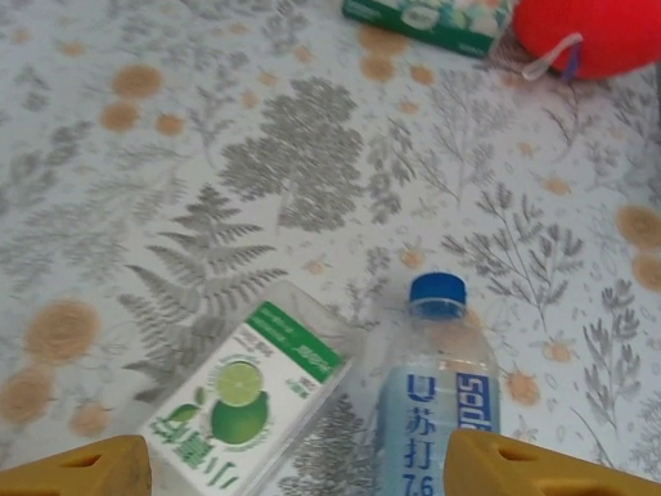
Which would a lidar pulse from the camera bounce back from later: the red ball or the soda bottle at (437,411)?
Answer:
the red ball
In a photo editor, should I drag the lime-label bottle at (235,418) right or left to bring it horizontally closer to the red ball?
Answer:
right
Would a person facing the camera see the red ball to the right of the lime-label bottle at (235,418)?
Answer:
no
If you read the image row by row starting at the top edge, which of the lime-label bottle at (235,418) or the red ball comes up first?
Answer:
the red ball
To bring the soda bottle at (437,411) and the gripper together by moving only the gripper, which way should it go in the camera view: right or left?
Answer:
right
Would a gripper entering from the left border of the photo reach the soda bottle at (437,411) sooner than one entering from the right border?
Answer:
no
